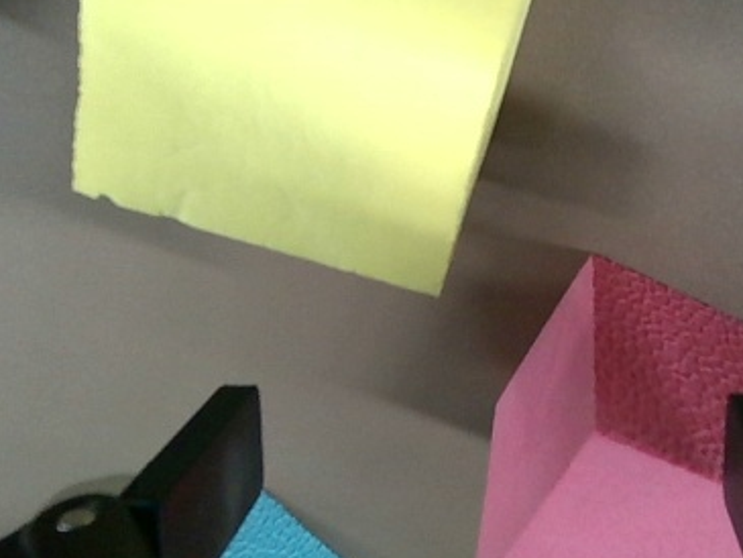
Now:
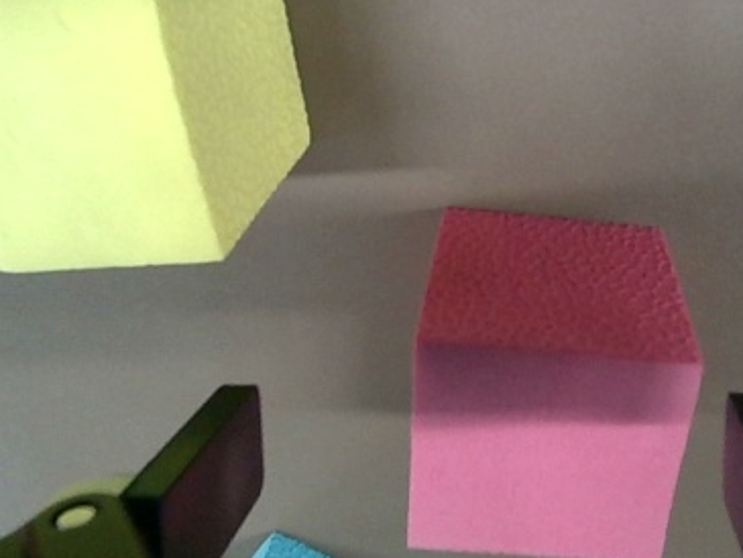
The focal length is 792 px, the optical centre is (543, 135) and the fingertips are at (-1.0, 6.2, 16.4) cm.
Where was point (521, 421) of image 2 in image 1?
[654, 528]
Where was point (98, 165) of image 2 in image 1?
[353, 158]
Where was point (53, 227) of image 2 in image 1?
[264, 199]
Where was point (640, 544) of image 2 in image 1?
out of view
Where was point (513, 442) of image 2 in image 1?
[635, 548]
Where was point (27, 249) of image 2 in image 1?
[221, 210]
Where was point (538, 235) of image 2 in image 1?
[684, 319]
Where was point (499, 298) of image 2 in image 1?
[665, 398]
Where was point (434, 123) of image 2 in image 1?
[618, 167]
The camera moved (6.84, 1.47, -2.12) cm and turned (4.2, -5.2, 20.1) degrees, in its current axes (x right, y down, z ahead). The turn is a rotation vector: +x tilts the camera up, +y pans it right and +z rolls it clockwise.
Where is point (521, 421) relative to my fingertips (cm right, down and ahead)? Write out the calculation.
In image 1: (654, 528)
Lens distortion: small
With the camera's turn undone = (654, 528) rotated by (-4.2, 5.2, -20.1) degrees = (881, 533)
Disparity in x = 881 - 521 = 360 px
Pixels from centre = 881 - 543 = 338 px
Depth = (focal length * move right - pixels from centre * move ahead) / disparity = (792 * 6.84 - 338 * (-2.12)) / 360 = (5417.28 - (-716.56)) / 360 = 6133.84 / 360 = 17.0 cm
Right of the camera = (x - centre x) * depth / focal length = (521 - 543) * 17.0 / 792 = -0.5 cm
Down from the camera = (y - centre y) * depth / focal length = (421 - 135) * 17.0 / 792 = 6.1 cm
Offset = (right, down, depth) - fingertips = (-0.5, 6.1, 17.0) - (-1.0, 6.2, 16.4) = (0.5, -0.1, 0.6) cm
Between the fingers? maybe
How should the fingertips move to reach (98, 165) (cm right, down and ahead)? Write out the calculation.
In image 1: (353, 158)
Lens distortion: small
With the camera's turn undone = (353, 158) rotated by (-4.2, 5.2, -20.1) degrees = (454, 265)
Disparity in x = 454 - 98 = 356 px
Pixels from centre = 454 - 543 = -89 px
Depth = (focal length * move right - pixels from centre * move ahead) / disparity = (792 * 6.84 - (-89) * (-2.12)) / 356 = (5417.28 - 188.68) / 356 = 5228.6 / 356 = 14.7 cm
Right of the camera = (x - centre x) * depth / focal length = (98 - 543) * 14.7 / 792 = -8.3 cm
Down from the camera = (y - centre y) * depth / focal length = (165 - 135) * 14.7 / 792 = 0.6 cm
Offset = (right, down, depth) - fingertips = (-8.3, 0.6, 14.7) - (-1.0, 6.2, 16.4) = (-7.3, -5.6, -1.7) cm
Between the fingers? no
